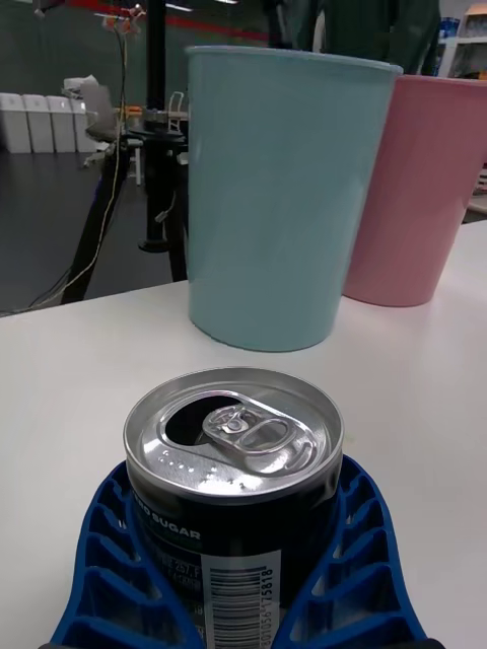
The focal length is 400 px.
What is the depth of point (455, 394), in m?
0.323
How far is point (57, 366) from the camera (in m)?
0.312
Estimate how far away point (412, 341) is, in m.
0.394
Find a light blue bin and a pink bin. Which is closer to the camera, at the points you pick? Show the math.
Light blue bin: pixel (275, 194), depth ~ 27.8 cm
Pink bin: pixel (427, 194), depth ~ 38.5 cm
Depths: 27.8 < 38.5
Closer to the camera: light blue bin
